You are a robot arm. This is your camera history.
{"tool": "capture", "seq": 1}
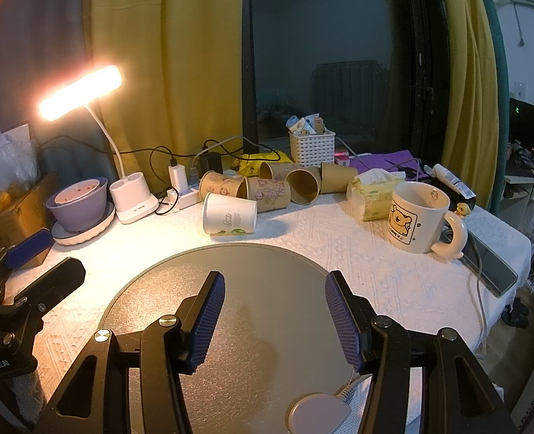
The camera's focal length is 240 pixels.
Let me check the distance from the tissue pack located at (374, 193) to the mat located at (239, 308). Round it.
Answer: roughly 11 inches
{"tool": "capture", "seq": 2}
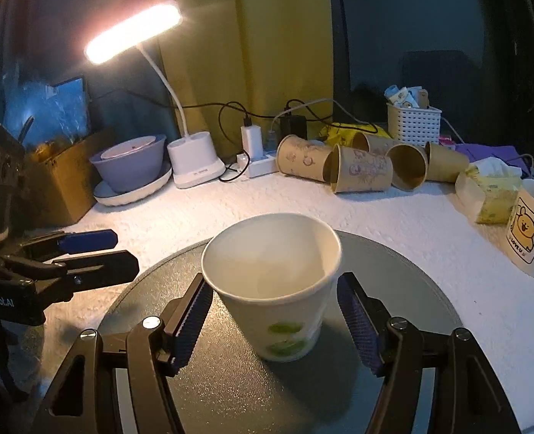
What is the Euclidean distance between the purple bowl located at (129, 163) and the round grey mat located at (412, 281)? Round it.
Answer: roughly 17 inches
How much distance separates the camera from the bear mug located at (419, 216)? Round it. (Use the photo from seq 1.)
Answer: roughly 11 inches
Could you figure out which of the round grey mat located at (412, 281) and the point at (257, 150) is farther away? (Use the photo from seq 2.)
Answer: the point at (257, 150)
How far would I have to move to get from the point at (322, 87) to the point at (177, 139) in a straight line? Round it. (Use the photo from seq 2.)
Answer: roughly 12 inches
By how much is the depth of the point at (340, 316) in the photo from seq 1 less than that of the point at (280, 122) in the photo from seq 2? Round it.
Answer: 13 inches
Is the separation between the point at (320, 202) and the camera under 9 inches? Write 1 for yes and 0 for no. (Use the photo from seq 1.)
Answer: 0
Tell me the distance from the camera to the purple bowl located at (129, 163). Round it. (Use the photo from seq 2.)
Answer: roughly 14 inches
